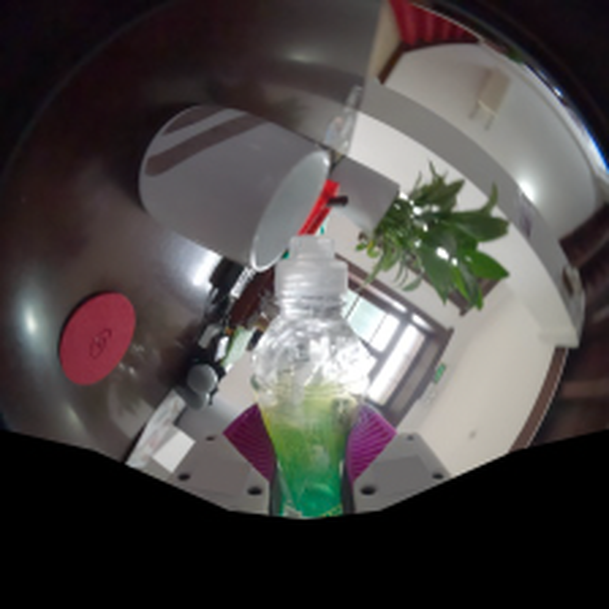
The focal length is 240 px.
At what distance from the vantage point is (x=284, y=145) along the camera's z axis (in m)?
0.096

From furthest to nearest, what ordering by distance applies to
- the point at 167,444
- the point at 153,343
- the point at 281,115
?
the point at 167,444
the point at 153,343
the point at 281,115

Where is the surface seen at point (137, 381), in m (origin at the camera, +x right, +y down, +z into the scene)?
(-0.200, 0.094, 0.217)

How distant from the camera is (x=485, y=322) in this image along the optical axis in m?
2.958

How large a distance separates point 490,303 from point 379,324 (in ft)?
6.368

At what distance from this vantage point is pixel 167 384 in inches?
12.38

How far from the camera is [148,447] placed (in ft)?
1.056

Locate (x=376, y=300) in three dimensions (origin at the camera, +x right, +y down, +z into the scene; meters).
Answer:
(1.114, -0.044, 3.651)

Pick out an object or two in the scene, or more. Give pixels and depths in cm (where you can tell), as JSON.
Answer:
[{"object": "leafy green plant", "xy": [436, 240], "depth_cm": 44.8}, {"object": "clear plastic bottle", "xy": [308, 354]}, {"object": "dark counter", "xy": [150, 286], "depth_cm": 17.4}, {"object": "white cup", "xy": [251, 180], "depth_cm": 9.2}]

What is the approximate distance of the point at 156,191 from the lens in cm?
10.2

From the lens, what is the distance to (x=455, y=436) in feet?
7.313

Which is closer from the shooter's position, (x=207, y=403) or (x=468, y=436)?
(x=207, y=403)

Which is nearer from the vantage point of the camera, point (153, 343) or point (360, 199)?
point (153, 343)

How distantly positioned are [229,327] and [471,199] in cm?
131.5

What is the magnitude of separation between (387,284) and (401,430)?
2.334 metres

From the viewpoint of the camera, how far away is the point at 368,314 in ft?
12.097

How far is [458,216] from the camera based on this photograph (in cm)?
43.7

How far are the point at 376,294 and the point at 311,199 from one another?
3618 mm
